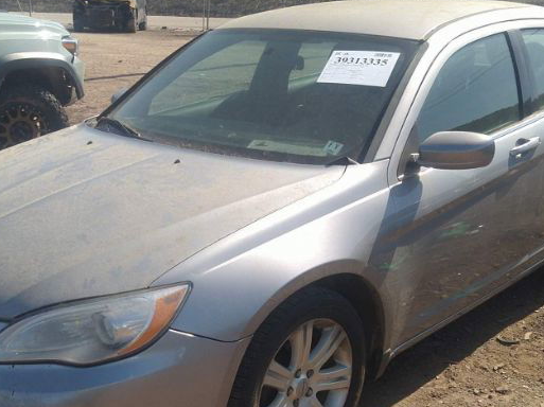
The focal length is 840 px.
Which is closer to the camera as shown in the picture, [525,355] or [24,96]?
[525,355]

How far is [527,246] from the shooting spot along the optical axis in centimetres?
437

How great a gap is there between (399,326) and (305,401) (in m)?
0.63

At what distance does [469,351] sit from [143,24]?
23703 mm

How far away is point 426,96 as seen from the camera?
3.72m

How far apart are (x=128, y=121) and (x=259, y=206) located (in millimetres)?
1384

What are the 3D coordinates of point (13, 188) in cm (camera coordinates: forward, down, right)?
(350, -6, -108)

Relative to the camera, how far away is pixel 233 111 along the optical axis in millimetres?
4028

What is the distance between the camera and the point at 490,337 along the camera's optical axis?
14.9 feet

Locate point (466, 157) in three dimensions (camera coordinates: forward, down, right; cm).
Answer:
(340, -18, 77)

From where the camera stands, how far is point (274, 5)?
3234 centimetres

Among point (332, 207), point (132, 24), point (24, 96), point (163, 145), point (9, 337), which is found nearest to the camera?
point (9, 337)

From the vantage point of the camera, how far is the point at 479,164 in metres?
3.46

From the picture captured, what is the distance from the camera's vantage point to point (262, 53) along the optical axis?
168 inches

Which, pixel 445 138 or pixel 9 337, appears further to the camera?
pixel 445 138

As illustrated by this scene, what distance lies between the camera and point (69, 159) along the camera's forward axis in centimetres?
379

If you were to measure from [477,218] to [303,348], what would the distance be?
1.26 meters

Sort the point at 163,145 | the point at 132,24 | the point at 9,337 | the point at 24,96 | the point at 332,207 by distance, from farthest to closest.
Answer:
the point at 132,24 → the point at 24,96 → the point at 163,145 → the point at 332,207 → the point at 9,337

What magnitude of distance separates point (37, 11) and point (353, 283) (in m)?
36.3

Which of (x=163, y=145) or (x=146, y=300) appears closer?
(x=146, y=300)

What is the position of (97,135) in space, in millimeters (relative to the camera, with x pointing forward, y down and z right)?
(4131, -334, -859)

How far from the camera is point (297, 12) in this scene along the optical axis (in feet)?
15.2

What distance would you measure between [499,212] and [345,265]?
123cm
